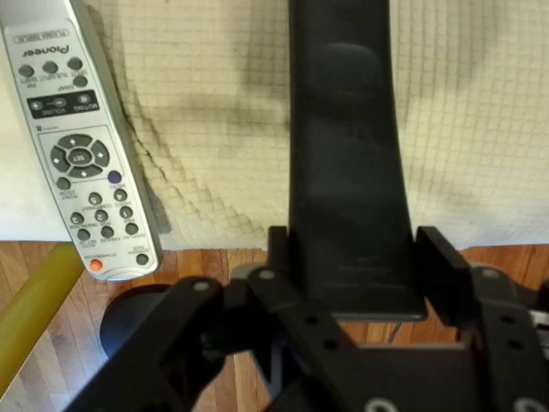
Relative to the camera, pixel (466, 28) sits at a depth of 22.7 cm.
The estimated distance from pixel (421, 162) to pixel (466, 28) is 7.5 cm.
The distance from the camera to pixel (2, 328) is 52.9 cm.
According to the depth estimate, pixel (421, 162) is 25.1 cm from the camera.
